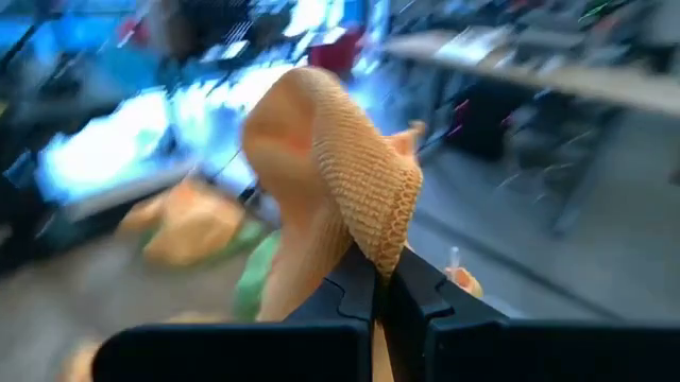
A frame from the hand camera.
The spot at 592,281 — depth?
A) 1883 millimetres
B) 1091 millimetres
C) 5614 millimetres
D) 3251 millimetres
A) 1883 millimetres
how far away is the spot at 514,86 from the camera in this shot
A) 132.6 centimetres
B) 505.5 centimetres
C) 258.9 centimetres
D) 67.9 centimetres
C) 258.9 centimetres
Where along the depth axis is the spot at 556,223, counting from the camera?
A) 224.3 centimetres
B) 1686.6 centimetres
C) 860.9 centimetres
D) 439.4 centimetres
A) 224.3 centimetres
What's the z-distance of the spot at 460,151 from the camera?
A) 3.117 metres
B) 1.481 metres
A) 3.117 metres
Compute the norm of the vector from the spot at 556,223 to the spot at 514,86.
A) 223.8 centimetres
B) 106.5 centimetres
B) 106.5 centimetres
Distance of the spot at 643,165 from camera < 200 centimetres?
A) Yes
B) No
B) No
